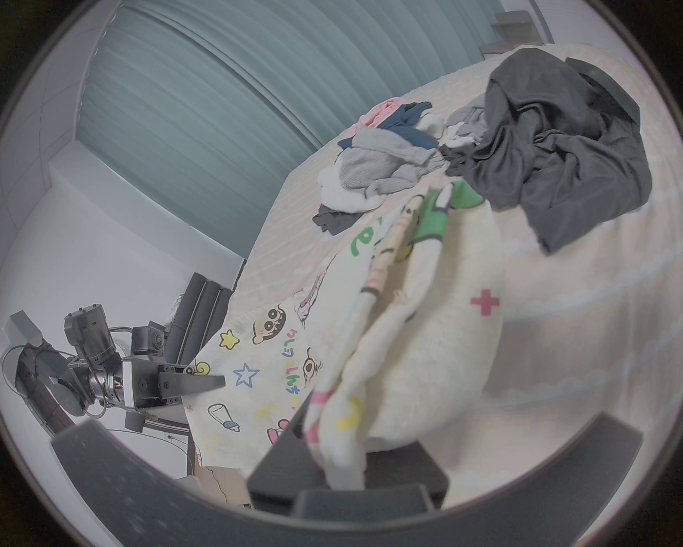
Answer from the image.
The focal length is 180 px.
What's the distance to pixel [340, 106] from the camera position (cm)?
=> around 94.5 cm
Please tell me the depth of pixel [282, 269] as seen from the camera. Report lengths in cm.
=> around 48.9 cm
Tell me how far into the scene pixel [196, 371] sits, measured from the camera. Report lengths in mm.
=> around 143 mm
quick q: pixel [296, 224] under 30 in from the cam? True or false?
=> true
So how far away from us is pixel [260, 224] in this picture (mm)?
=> around 1844 mm
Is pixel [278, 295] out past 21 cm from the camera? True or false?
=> true
